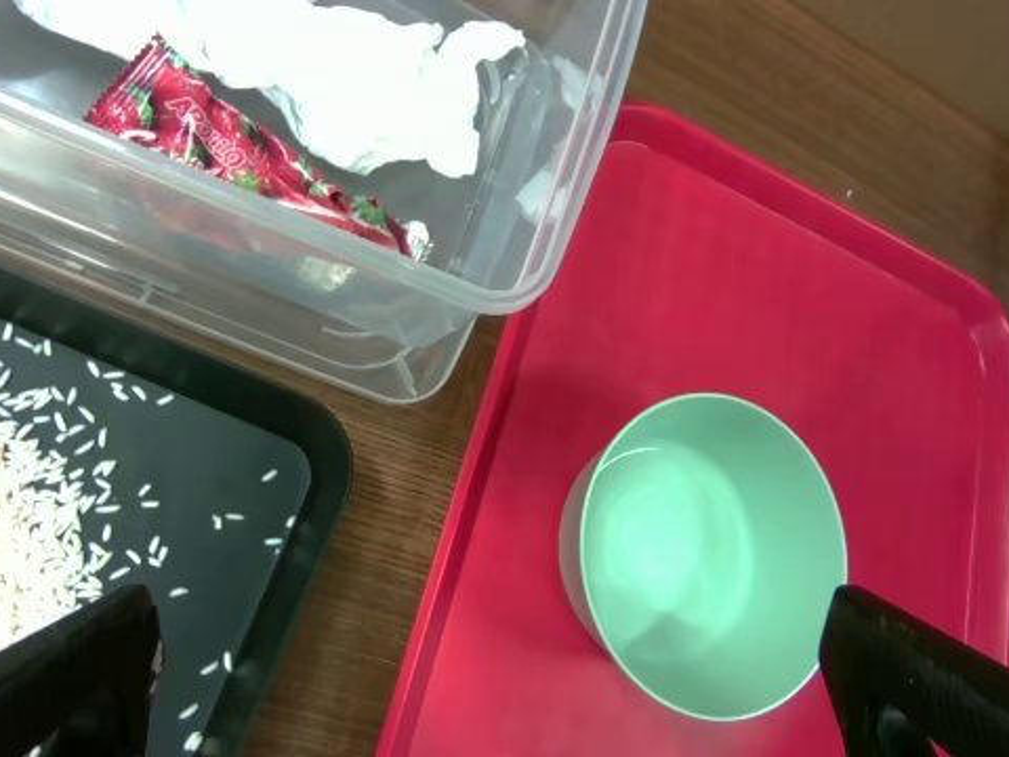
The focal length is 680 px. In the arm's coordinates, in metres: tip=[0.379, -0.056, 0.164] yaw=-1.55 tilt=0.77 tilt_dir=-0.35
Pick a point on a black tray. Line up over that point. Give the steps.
Black tray: at (236, 430)
Where the gripper would land: (339, 577)
Error right in the image ≈ -0.042 m
Error up in the image ≈ 0.053 m
Image right, in the arm's axes = (cos(yaw), sin(yaw)) = (cos(-1.55), sin(-1.55)) = (0.021, -1.000)
Image up, in the arm's axes = (-sin(yaw), cos(yaw)) = (1.000, 0.021)
Move = error right × image right + error up × image up = -0.042 × (0.021, -1.000) + 0.053 × (1.000, 0.021) = (0.052, 0.043) m
New position = tip + move = (0.379, -0.056) + (0.052, 0.043) = (0.431, -0.013) m
Length of the move = √(0.052² + 0.043²) = 0.067 m
Lined up before the move (within 0.02 m)? 0.067 ≥ 0.02, so no
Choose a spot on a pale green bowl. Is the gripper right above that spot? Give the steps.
Pale green bowl: at (703, 539)
Where the gripper would land: (339, 577)
Error right in the image ≈ 0.158 m
Error up in the image ≈ 0.017 m
Image right, in the arm's axes = (cos(yaw), sin(yaw)) = (cos(-1.55), sin(-1.55)) = (0.021, -1.000)
Image up, in the arm's axes = (-sin(yaw), cos(yaw)) = (1.000, 0.021)
Move = error right × image right + error up × image up = 0.158 × (0.021, -1.000) + 0.017 × (1.000, 0.021) = (0.020, -0.158) m
New position = tip + move = (0.379, -0.056) + (0.020, -0.158) = (0.399, -0.214) m
Length of the move = √(0.020² + (-0.158)²) = 0.159 m
Lined up (within 0.02 m)? 0.159 ≥ 0.02, so no
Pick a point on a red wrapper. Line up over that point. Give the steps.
Red wrapper: at (156, 108)
Where the gripper would land: (339, 577)
Error right in the image ≈ -0.081 m
Error up in the image ≈ 0.167 m
Image right, in the arm's axes = (cos(yaw), sin(yaw)) = (cos(-1.55), sin(-1.55)) = (0.021, -1.000)
Image up, in the arm's axes = (-sin(yaw), cos(yaw)) = (1.000, 0.021)
Move = error right × image right + error up × image up = -0.081 × (0.021, -1.000) + 0.167 × (1.000, 0.021) = (0.165, 0.085) m
New position = tip + move = (0.379, -0.056) + (0.165, 0.085) = (0.544, 0.029) m
Length of the move = √(0.165² + 0.085²) = 0.186 m
Lined up before the move (within 0.02 m)? 0.186 ≥ 0.02, so no
